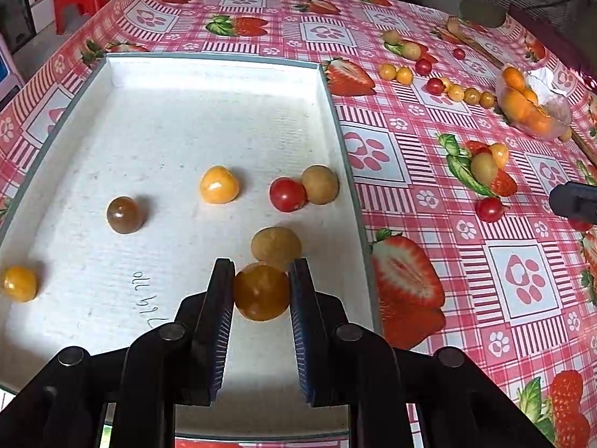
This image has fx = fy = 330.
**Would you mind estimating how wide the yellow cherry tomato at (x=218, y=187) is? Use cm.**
2.4 cm.

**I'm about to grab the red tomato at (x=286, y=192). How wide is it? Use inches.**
0.9 in.

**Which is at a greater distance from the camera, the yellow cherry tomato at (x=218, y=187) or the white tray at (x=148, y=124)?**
The white tray.

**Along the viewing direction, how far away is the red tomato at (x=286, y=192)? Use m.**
0.206 m.

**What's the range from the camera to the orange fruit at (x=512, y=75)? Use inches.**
12.8 in.

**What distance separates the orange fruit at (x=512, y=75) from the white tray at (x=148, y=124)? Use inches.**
17.0 in.

